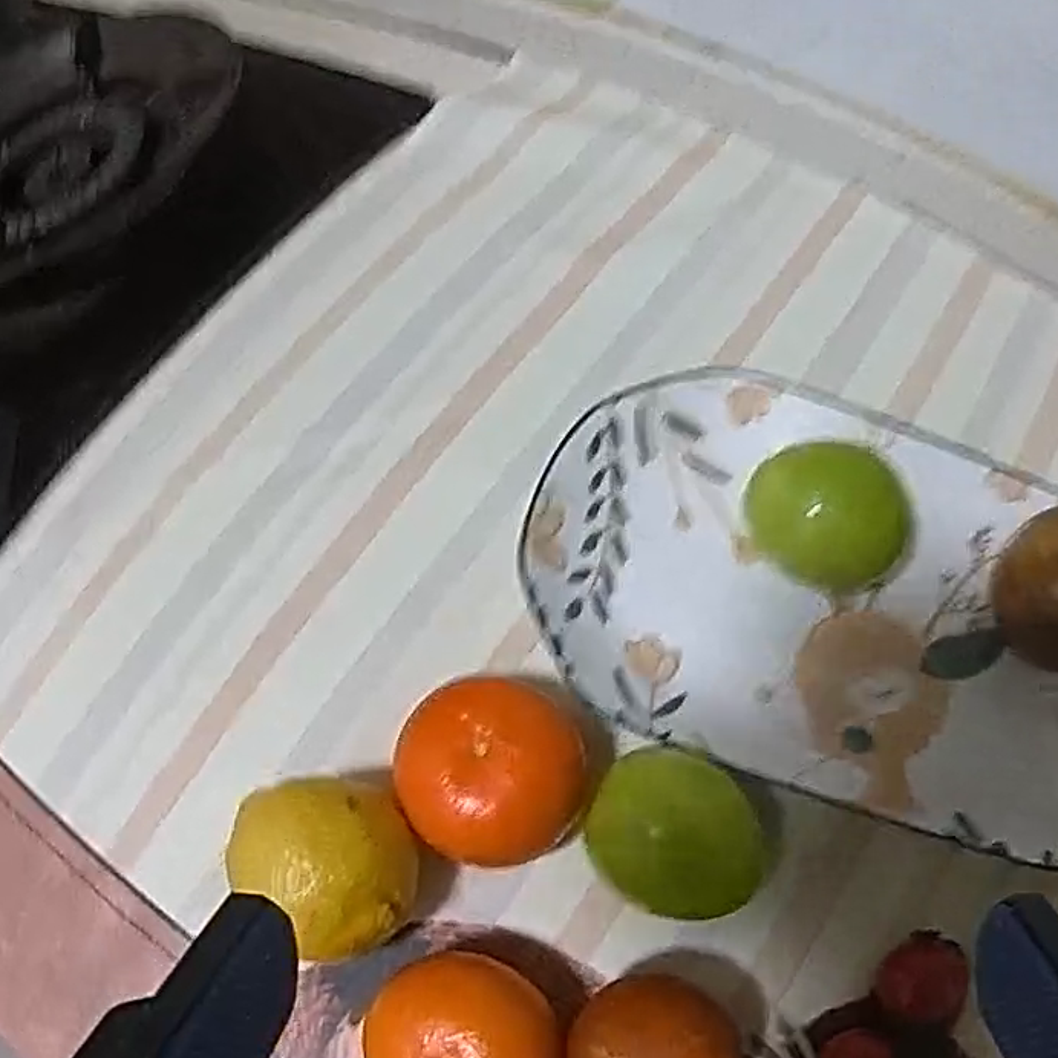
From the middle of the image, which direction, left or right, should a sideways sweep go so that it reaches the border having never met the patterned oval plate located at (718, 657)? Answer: Left
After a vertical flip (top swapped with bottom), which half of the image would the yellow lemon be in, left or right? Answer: Left
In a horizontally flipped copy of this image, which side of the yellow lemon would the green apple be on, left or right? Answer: Left
